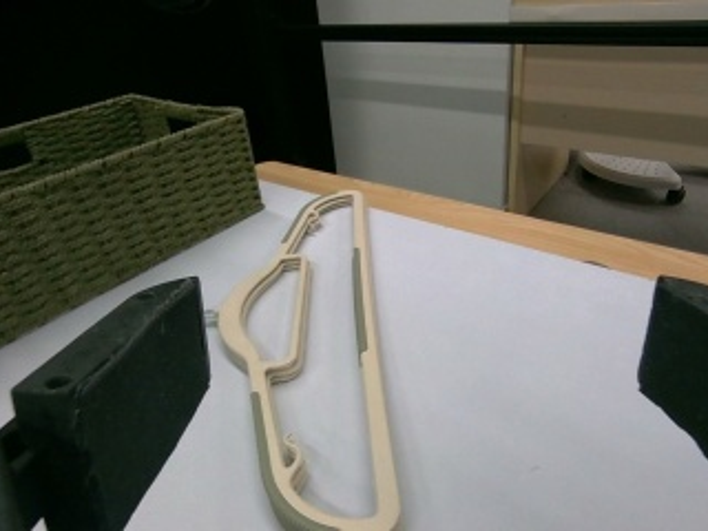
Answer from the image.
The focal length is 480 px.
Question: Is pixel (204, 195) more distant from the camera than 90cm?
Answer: no

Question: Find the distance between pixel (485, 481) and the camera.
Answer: 26.4cm

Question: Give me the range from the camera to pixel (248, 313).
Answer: 42.5cm

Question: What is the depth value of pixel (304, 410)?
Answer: 32.4cm

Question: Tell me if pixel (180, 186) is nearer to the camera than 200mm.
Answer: no

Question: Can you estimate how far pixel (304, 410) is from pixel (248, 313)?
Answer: 12.9cm

